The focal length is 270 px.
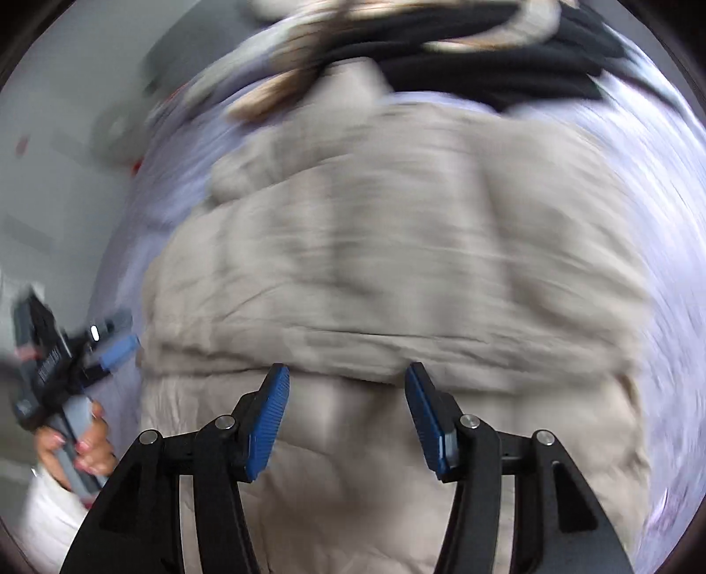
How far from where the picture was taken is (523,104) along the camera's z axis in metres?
0.14

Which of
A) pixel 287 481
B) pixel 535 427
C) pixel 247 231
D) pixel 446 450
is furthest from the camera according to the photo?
pixel 247 231

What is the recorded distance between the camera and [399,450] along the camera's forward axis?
120mm

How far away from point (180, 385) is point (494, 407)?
9.46 inches

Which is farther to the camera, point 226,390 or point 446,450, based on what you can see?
point 226,390

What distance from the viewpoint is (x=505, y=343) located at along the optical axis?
4.18 inches

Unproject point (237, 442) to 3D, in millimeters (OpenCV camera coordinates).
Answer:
(-33, 41, 67)

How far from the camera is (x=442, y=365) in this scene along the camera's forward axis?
11.6 centimetres

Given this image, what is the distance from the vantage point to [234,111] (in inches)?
13.14

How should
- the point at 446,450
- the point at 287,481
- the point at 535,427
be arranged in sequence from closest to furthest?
the point at 446,450 → the point at 535,427 → the point at 287,481

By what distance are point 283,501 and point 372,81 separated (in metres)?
0.33

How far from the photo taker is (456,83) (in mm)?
158

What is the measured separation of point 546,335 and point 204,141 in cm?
71.7

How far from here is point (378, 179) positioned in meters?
0.15

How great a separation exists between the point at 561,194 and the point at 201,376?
0.27 metres

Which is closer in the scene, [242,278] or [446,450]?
[446,450]

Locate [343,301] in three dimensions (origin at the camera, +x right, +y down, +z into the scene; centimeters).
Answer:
(-0.4, 0.0, 14.2)

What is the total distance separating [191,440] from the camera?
0.07m

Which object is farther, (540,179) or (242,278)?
(242,278)

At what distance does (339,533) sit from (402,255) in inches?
6.13

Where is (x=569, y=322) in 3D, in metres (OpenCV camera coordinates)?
(0.099, 0.010, 0.095)

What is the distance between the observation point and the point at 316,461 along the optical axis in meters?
0.13

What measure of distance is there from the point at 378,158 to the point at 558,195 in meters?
0.11
